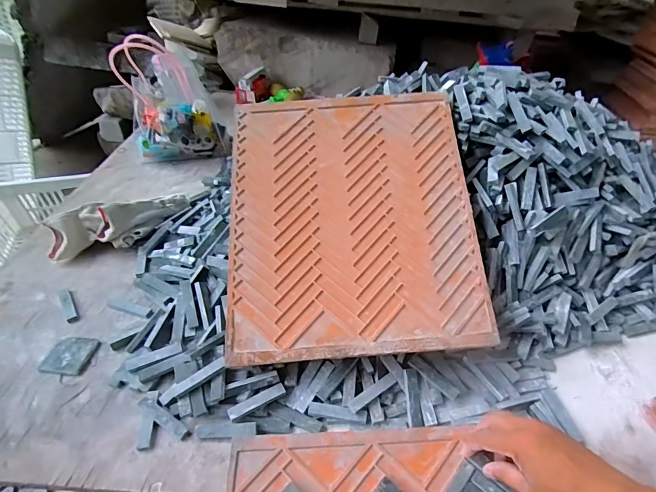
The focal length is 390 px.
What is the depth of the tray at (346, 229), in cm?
48.1
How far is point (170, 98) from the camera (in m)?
0.691
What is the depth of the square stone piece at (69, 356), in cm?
46.4
